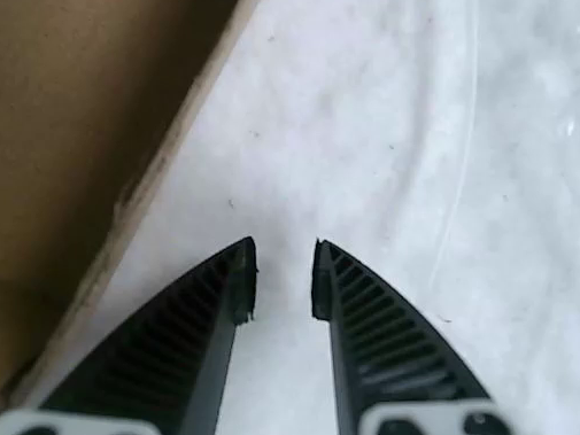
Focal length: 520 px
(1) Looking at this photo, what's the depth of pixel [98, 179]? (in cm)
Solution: Around 15.2cm
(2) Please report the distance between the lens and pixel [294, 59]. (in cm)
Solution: Around 16.6cm
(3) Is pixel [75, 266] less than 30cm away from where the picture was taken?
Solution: Yep
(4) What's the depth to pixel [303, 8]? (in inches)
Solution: Around 6.5in
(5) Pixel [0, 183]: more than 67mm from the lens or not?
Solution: Yep
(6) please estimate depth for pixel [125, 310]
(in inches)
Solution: Around 6.2in
